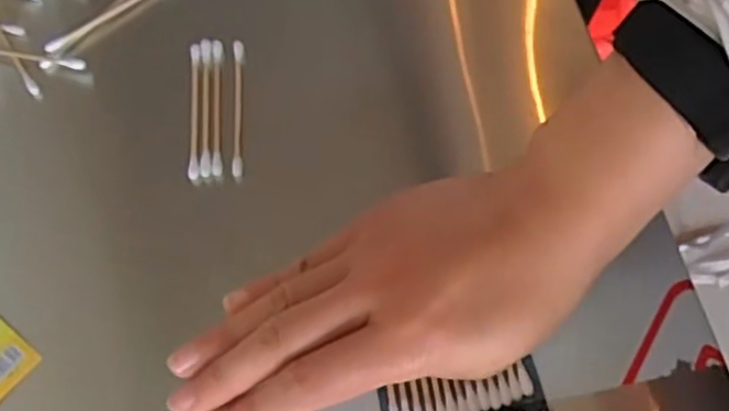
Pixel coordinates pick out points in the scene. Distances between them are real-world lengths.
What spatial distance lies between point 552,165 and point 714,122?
55 mm

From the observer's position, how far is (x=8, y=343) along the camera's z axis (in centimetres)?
29.1

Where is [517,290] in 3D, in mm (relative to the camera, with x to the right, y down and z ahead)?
(54, 30, 254)

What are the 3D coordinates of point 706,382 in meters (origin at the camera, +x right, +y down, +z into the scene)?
(0.131, 0.068, 0.277)

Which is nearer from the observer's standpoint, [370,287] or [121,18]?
[370,287]

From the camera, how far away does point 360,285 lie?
0.851ft

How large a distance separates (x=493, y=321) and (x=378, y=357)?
0.137 ft

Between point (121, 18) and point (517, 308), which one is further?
point (121, 18)

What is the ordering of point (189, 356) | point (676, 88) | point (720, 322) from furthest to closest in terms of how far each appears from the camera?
point (720, 322)
point (189, 356)
point (676, 88)

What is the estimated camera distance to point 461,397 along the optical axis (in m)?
0.28

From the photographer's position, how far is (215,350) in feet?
0.89

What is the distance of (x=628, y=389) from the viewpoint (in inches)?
10.90

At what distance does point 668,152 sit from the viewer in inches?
9.65

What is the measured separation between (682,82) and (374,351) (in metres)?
0.13

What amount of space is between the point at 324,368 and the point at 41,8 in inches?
9.92

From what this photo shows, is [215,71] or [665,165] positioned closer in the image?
[665,165]

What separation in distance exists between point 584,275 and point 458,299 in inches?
2.03

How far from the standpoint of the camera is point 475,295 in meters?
0.25

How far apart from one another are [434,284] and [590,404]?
0.270ft

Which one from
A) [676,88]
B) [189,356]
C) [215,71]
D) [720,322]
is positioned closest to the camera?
[676,88]

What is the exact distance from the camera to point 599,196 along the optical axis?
0.26m

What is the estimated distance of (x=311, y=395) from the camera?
24.9cm

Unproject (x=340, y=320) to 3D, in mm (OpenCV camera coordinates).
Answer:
(-8, 40, 253)
